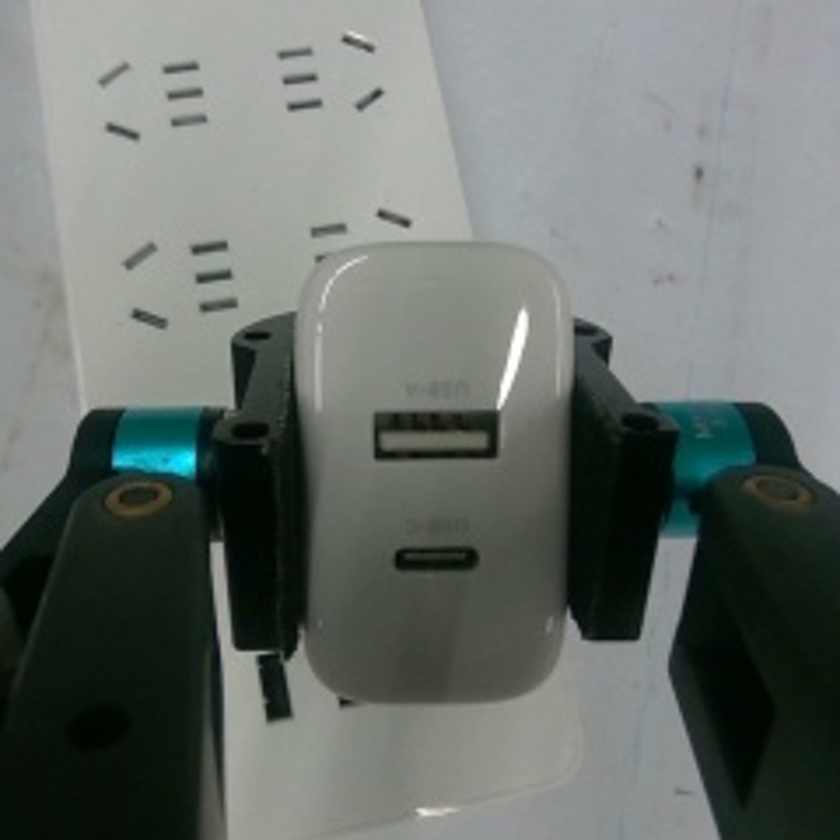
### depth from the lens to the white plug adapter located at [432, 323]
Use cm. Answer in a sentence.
From the lens, the white plug adapter located at [432, 323] is about 9.5 centimeters away.

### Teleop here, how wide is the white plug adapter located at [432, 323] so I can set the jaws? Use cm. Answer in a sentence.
The breadth of the white plug adapter located at [432, 323] is about 3.3 centimeters.

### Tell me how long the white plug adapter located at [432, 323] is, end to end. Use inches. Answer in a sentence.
Lengthwise, the white plug adapter located at [432, 323] comes in at around 2.3 inches.

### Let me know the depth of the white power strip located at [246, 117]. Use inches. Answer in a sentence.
Seen from the camera, the white power strip located at [246, 117] lies at a depth of 6.4 inches.

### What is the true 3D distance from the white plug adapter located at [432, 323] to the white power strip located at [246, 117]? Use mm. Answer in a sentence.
The distance from the white plug adapter located at [432, 323] to the white power strip located at [246, 117] is 93 millimeters.

